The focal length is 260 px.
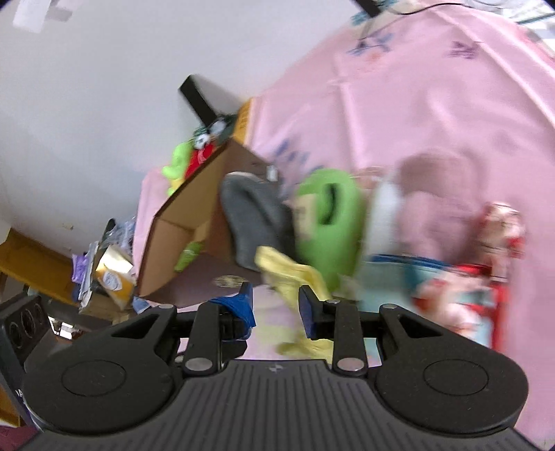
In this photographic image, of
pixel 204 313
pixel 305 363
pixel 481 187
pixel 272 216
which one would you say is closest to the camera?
pixel 305 363

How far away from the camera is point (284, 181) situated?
41.1 cm

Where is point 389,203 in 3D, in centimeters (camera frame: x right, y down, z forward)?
(8.7, -1.9, 18.6)

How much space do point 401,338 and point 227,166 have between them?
306mm

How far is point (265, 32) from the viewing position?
504mm

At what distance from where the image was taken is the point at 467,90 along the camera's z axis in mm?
207

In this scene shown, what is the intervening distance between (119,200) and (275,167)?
3.319 ft

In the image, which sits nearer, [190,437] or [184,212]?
[190,437]

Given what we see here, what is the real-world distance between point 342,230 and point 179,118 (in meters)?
0.735

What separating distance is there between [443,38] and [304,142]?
0.985ft

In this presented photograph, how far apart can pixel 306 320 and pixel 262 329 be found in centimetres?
21.9

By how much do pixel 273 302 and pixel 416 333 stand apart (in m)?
0.253

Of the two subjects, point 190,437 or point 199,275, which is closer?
point 190,437

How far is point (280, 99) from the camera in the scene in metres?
0.556

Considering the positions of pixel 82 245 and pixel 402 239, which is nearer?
pixel 402 239

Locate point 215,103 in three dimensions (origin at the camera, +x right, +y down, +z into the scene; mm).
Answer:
(-183, -372, 697)

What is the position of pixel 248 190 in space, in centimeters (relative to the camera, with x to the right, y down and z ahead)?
(-3.1, -4.1, 28.2)

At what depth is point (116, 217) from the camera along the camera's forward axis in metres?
1.227

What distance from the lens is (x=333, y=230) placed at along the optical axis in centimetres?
21.1

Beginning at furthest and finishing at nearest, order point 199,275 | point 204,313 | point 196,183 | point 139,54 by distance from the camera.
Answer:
point 139,54 > point 196,183 > point 199,275 > point 204,313

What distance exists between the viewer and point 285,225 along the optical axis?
0.275m

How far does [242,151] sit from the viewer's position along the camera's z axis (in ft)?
1.205

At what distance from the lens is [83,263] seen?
3.471ft
